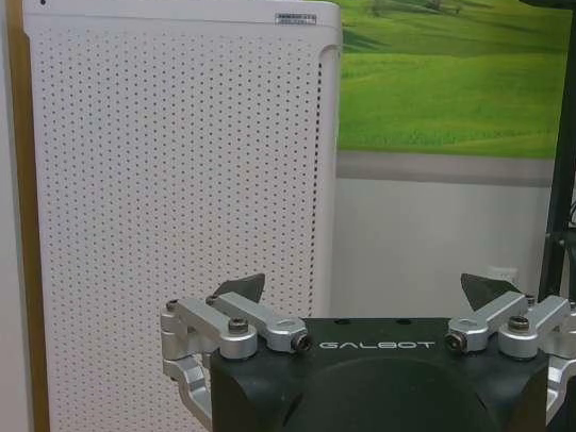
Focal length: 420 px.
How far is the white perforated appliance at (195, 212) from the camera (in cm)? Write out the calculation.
Real span ≈ 55.7 cm
Opposite edges: (38, 212), (333, 212)
Span in the image = 333 − 38 = 295 px
Distance = focal length × real span / span in the image = 420 × 55.7 / 295 = 79.3 cm
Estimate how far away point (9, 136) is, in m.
0.792
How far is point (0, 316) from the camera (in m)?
0.849
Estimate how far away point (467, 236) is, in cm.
129.4
